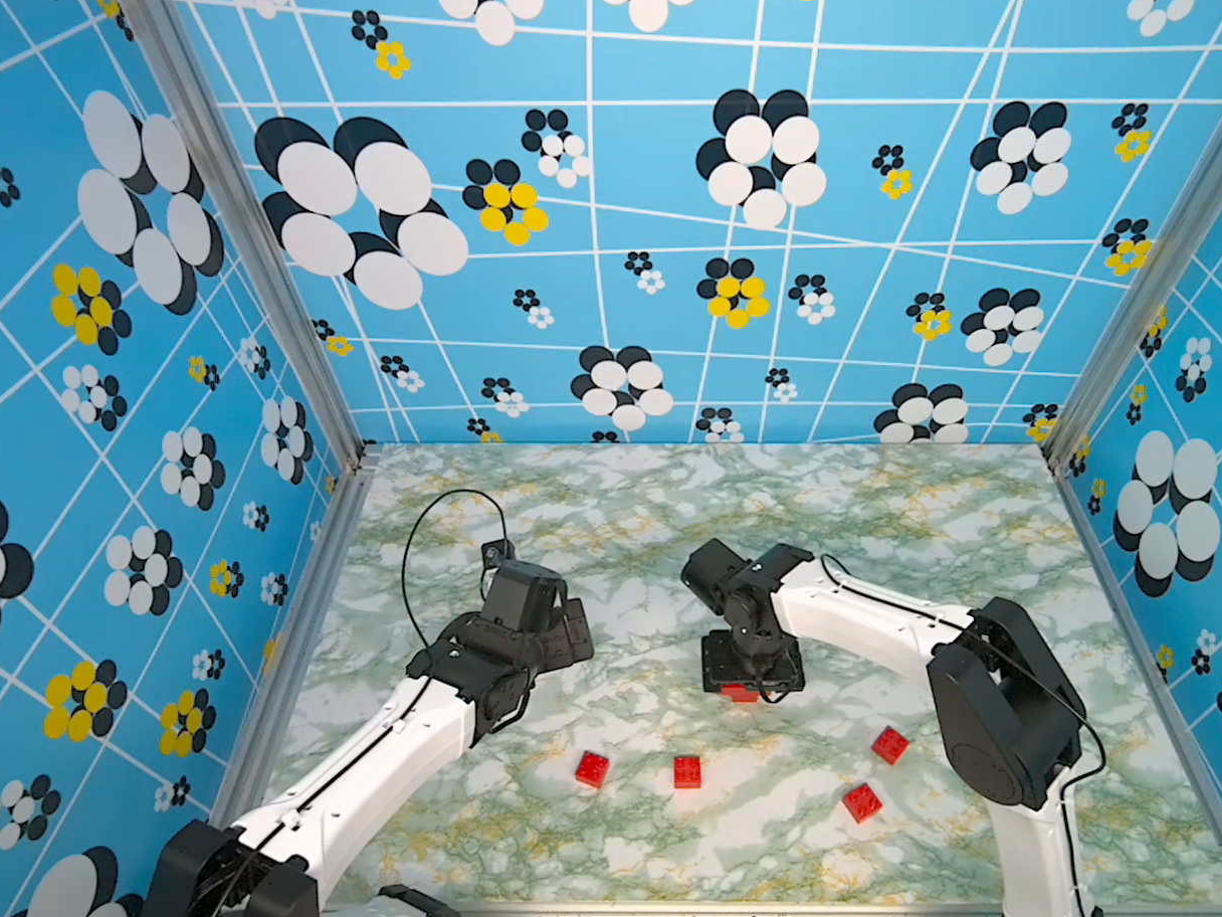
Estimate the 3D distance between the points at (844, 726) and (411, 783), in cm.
57.3
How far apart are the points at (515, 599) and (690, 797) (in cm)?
37.5
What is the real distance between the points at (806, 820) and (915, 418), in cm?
67.7
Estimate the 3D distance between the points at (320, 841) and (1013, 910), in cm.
57.7
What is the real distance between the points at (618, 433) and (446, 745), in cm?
76.7
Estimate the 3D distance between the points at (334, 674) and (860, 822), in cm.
68.5
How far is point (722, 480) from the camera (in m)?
1.19
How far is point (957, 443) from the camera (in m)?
1.25
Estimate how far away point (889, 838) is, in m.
0.84
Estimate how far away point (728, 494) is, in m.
1.17
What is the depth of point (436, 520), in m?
1.14
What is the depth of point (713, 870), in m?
0.82
